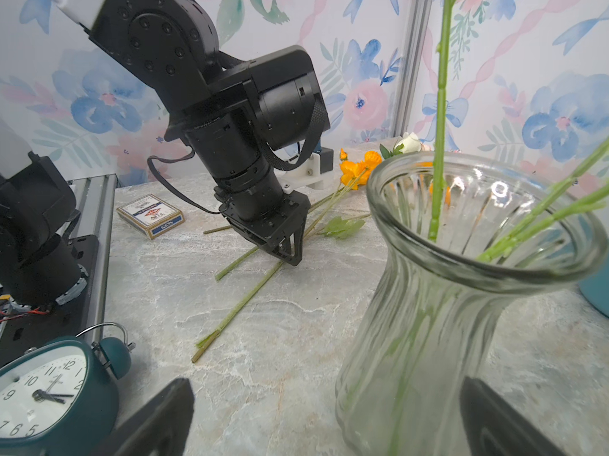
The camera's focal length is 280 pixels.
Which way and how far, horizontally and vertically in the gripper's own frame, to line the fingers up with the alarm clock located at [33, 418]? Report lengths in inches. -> 8.4 in to the left, 4.8 in down
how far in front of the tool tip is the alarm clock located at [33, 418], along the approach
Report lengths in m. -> 0.069 m
